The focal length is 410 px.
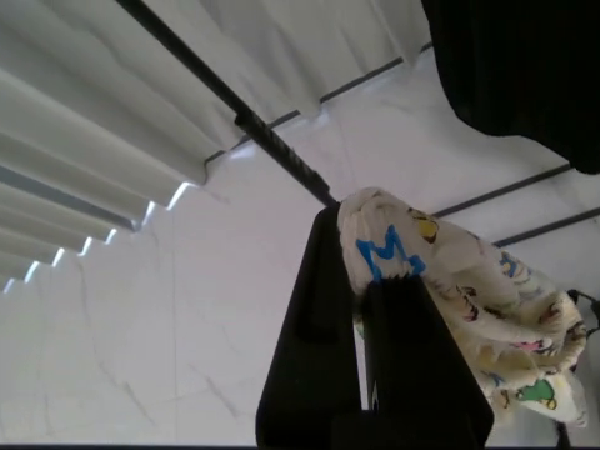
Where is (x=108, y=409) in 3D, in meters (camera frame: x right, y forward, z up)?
(-0.708, 1.514, -0.684)

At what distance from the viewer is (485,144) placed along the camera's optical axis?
118.8 centimetres

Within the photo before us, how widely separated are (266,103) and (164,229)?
67.3 cm

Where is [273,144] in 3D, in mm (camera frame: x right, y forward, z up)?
(-42, 653, 129)

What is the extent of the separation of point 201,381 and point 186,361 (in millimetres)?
99

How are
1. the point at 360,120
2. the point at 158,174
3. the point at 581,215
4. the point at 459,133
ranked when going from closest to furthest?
the point at 581,215
the point at 459,133
the point at 360,120
the point at 158,174

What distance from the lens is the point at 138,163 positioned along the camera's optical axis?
159.8 centimetres

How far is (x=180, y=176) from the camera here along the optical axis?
1.65 m

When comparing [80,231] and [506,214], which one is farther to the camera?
[80,231]

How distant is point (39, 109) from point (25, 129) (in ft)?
0.29

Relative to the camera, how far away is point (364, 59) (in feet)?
4.66

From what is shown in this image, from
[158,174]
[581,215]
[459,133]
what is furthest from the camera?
[158,174]

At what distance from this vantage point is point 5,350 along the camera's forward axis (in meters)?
1.92

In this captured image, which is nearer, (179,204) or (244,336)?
(244,336)

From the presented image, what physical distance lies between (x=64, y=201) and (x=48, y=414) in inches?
33.87

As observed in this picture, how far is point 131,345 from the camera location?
61.72 inches

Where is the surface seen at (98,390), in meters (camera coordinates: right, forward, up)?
(-0.772, 1.571, -0.636)

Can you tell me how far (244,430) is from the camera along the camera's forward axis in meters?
1.23

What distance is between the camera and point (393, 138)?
1.35 metres

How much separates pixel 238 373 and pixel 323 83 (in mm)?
1053

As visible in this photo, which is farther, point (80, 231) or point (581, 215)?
point (80, 231)

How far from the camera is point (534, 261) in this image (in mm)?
1012

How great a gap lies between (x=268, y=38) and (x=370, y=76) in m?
0.41
